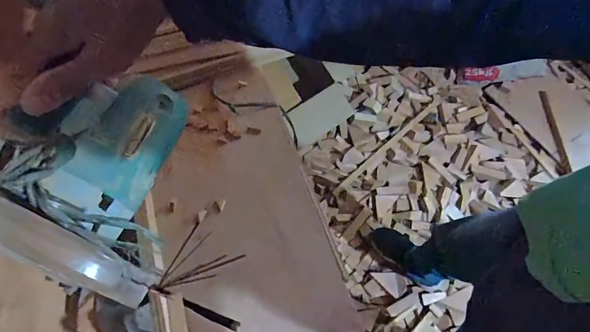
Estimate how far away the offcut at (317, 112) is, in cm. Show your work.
Edges: (293, 126), (349, 92)
Actual size ≈ 25.9 cm
Size in pixels = √((349 − 293)² + (126 − 92)²) = 66 px
Focal length ≈ 390 px
Distance = focal length × actual size ÷ size in pixels = 390 × 25.9 ÷ 66 = 153.0 cm
